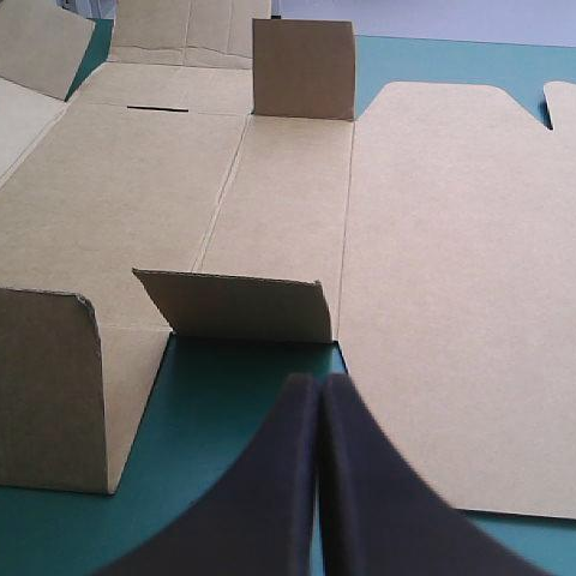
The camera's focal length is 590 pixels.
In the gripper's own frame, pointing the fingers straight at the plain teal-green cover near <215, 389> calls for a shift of 5.5 centimetres left and 10.7 centimetres down.
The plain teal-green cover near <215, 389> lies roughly 21.2 centimetres from the fingertips.
